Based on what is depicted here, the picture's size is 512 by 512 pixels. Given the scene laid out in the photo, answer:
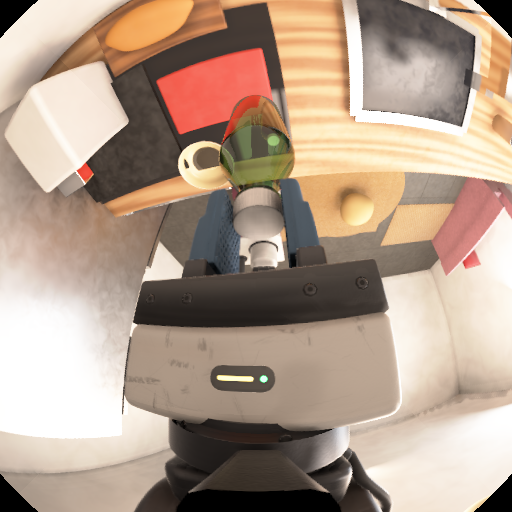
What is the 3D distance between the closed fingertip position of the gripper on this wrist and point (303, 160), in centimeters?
62.2

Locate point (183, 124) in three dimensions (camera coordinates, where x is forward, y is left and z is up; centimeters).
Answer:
(49.2, 21.8, 39.5)

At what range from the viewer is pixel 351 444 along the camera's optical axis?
63.96 inches

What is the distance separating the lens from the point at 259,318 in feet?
0.200

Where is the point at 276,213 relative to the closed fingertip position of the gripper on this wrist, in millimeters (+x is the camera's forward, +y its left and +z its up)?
(-15, -10, -8)

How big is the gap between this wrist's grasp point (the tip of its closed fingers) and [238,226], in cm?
1.9

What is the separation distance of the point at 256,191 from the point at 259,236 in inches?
1.16

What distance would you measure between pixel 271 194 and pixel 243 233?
0.030m

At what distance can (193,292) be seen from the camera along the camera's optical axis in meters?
0.071

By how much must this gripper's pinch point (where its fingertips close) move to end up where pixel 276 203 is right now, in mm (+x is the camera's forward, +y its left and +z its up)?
(-15, -10, -2)

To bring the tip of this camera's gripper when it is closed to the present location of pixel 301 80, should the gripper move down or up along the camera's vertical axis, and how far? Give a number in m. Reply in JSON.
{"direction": "up", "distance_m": 0.462}

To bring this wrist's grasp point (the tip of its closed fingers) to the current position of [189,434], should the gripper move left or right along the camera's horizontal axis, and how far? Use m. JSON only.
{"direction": "left", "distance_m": 0.020}

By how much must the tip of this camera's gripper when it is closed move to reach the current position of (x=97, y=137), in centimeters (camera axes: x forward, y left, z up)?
(21.4, 40.6, 27.1)

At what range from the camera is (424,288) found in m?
3.025

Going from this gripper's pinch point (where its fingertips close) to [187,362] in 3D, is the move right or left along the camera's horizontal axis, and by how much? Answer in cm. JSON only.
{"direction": "left", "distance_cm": 2.3}

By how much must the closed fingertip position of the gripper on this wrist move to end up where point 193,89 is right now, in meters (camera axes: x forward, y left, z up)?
(0.276, 0.172, 0.423)

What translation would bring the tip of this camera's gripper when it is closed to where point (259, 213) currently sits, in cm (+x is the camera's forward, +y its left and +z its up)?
(-1.5, -0.1, -0.8)

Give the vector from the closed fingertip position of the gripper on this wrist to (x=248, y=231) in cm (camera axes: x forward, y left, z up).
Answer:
(-0.2, 0.6, -1.7)

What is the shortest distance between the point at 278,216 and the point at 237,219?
2.4cm

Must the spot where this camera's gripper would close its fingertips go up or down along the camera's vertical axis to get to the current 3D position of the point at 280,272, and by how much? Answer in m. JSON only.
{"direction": "down", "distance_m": 0.037}
